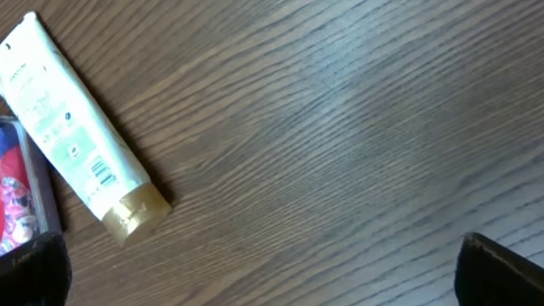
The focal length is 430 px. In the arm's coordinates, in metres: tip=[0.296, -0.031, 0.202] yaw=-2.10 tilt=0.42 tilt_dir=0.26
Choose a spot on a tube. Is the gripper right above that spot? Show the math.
Tube: at (26, 69)
Where the gripper would land: (353, 111)
Error right in the picture: about -0.272 m
Error up in the picture: about 0.023 m
Picture right, in the arm's axes = (cos(yaw), sin(yaw)) = (cos(-2.10), sin(-2.10)) = (-0.505, -0.863)
Picture up, in the arm's axes = (-sin(yaw), cos(yaw)) = (0.863, -0.505)
Move = error right * picture right + error up * picture up = -0.272 * (-0.505, -0.863) + 0.023 * (0.863, -0.505) = (0.157, 0.223) m
Goal = tip + move = (0.296, -0.031) + (0.157, 0.223) = (0.453, 0.192) m
Length of the move = sqrt(0.157^2 + 0.223^2) = 0.273 m
Lined up (within 0.02 m)? 0.273 >= 0.02, so no
